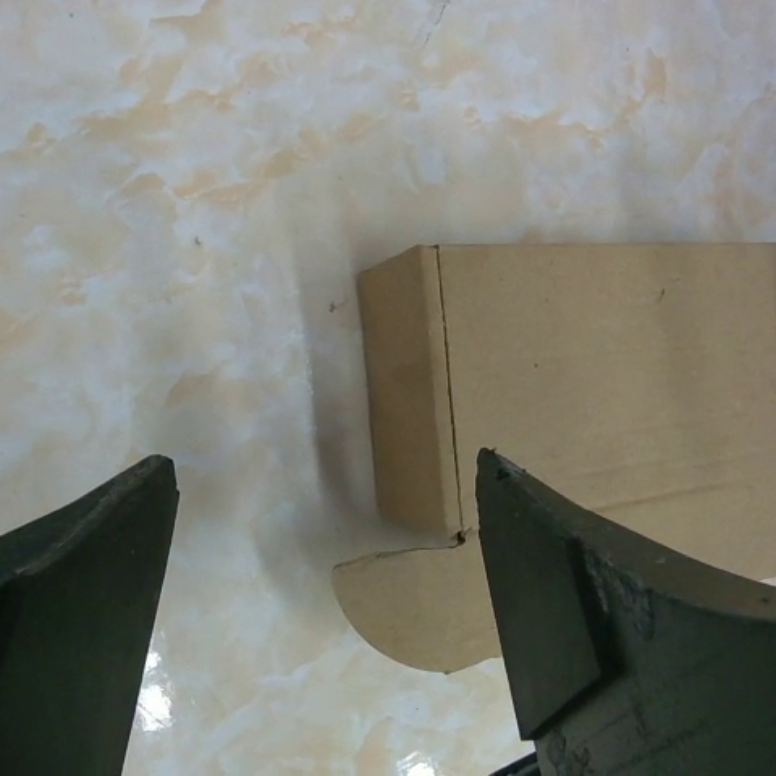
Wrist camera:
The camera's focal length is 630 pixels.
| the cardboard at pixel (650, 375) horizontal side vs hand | right |
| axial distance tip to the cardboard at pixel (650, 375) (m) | 0.065 |
